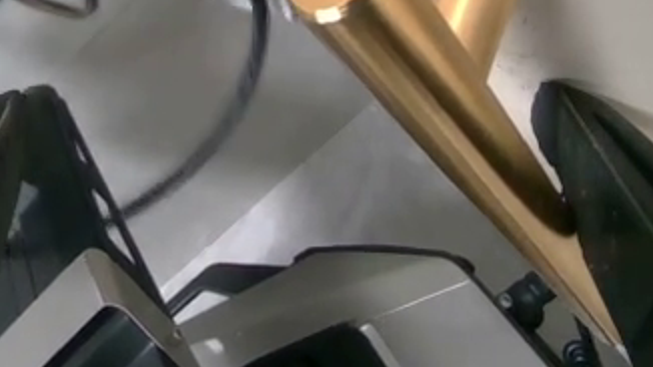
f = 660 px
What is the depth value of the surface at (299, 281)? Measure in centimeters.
Estimated at 68 centimeters.
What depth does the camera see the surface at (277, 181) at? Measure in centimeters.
Depth: 100 centimeters.
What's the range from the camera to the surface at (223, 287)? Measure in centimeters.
It's 74 centimeters away.
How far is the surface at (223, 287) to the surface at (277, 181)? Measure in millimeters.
Somewhere around 293 millimeters.
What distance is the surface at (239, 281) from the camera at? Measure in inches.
It's roughly 29 inches from the lens.
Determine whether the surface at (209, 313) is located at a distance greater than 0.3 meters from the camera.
Yes
